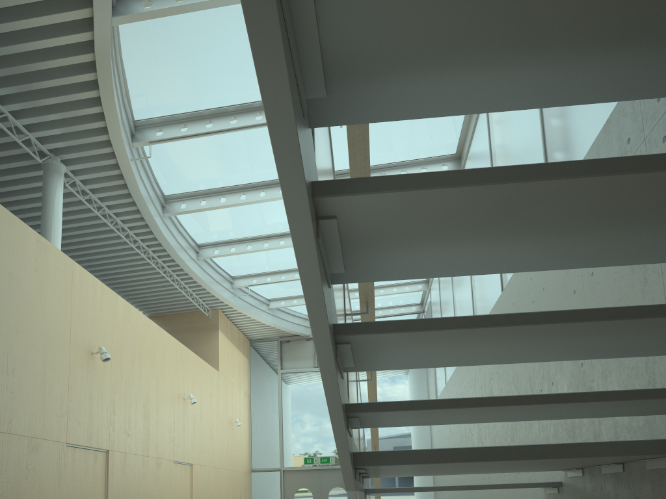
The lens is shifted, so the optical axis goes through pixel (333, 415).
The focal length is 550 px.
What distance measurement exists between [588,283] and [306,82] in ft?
9.96

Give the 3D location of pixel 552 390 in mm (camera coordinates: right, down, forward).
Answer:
(1731, -189, 4356)

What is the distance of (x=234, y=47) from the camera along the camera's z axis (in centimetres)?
560

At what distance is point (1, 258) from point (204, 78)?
2.92 meters

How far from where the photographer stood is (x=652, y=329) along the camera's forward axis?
5.43 feet

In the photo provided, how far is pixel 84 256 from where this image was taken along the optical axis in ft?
29.1

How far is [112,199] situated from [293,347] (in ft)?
26.1

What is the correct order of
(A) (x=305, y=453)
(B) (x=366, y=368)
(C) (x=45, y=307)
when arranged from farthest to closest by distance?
(A) (x=305, y=453), (C) (x=45, y=307), (B) (x=366, y=368)

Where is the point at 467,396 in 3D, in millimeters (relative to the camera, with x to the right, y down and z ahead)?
(2027, -281, 8298)

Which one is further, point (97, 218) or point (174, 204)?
point (174, 204)

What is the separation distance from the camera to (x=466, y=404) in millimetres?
2032

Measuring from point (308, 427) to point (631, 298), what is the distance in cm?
1186

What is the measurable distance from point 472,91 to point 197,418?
31.6 feet

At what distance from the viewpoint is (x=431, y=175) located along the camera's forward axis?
1137 millimetres

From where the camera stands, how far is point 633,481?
120 inches

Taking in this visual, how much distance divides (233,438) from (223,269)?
383cm

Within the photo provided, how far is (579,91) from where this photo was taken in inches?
43.0

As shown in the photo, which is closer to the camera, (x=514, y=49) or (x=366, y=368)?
(x=514, y=49)

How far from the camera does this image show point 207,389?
11.0 m

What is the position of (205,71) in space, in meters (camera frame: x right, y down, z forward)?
(-1.35, -3.66, 5.88)

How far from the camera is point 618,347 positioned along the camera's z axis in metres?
1.86

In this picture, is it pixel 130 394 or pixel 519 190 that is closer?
pixel 519 190

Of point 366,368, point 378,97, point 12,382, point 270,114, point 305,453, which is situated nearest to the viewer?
point 270,114
